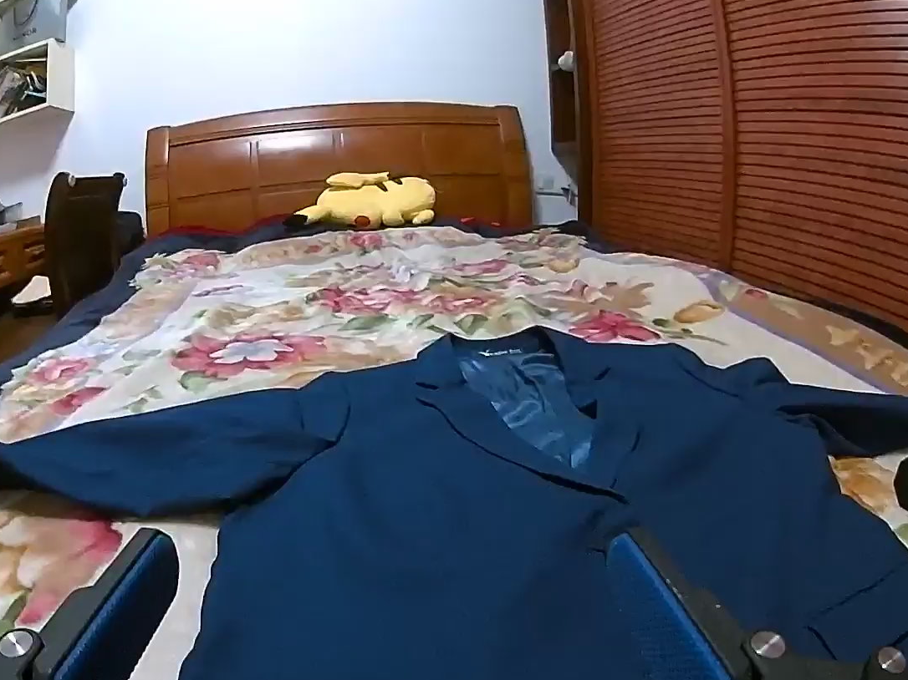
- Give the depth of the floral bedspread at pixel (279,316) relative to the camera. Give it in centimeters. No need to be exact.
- about 82 cm
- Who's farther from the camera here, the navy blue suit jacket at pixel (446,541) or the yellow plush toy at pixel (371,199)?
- the yellow plush toy
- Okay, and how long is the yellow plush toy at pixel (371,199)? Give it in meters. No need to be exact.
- about 0.39 m
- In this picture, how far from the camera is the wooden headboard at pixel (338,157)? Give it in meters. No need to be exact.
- about 1.66 m
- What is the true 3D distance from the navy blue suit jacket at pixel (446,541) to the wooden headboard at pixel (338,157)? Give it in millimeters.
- about 1666 mm
